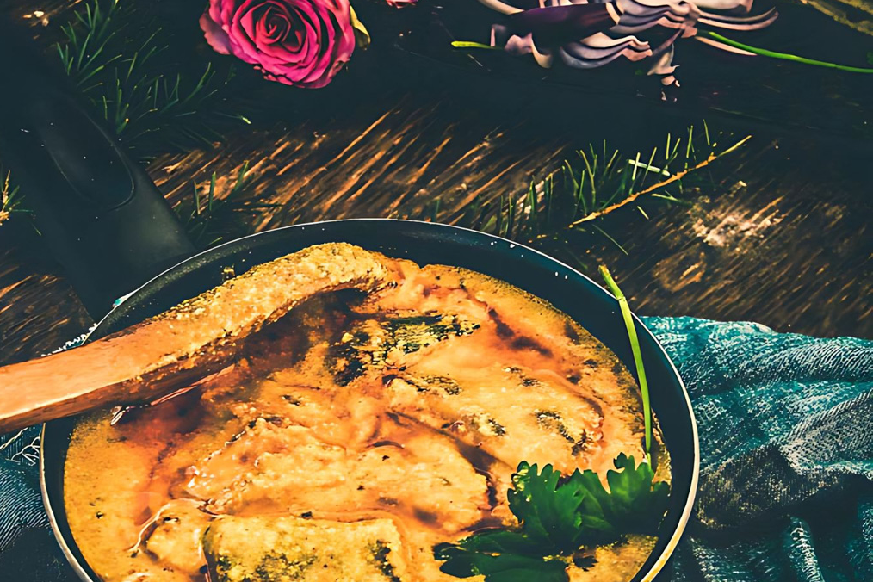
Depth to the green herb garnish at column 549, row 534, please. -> approximately 48.5 centimeters
